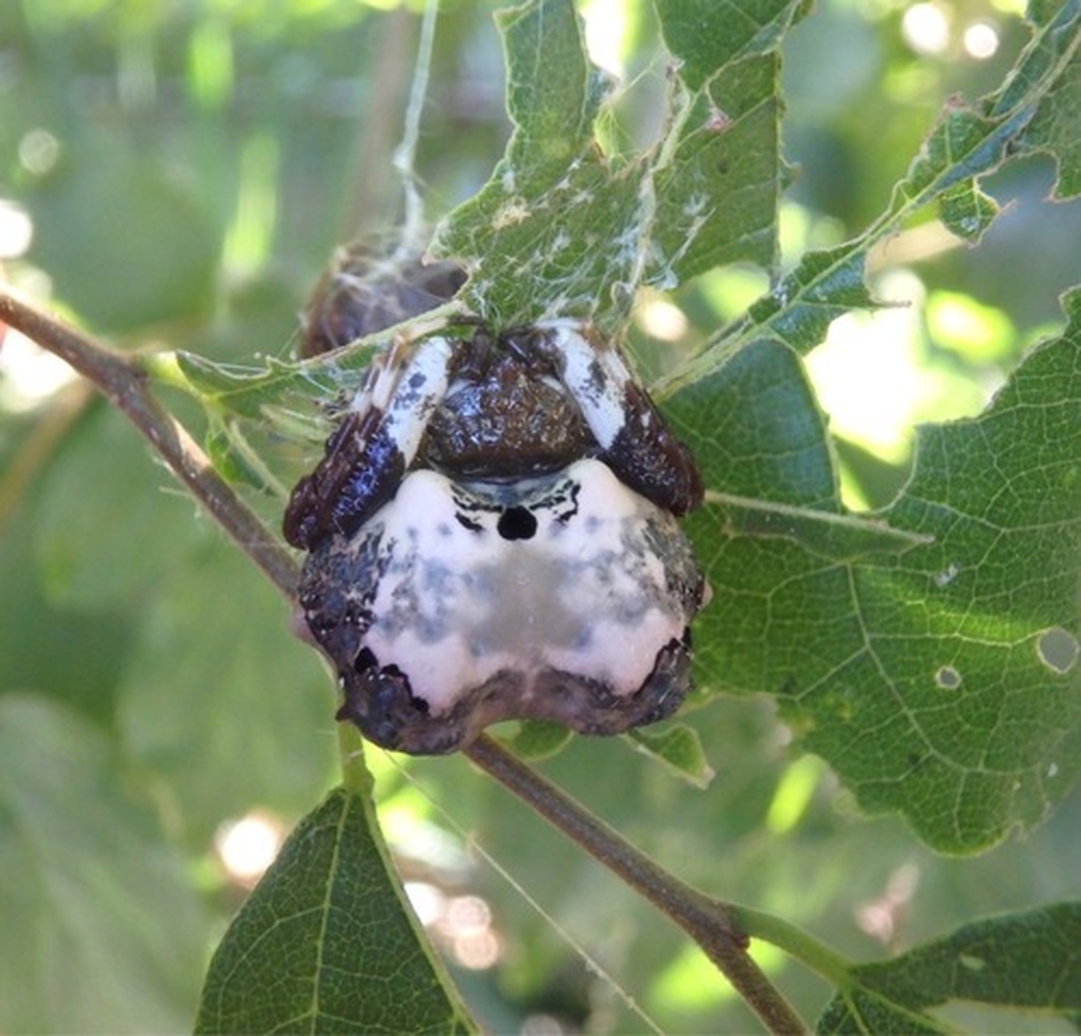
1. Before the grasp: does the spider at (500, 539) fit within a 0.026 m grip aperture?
Yep.
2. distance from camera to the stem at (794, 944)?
0.072 m.
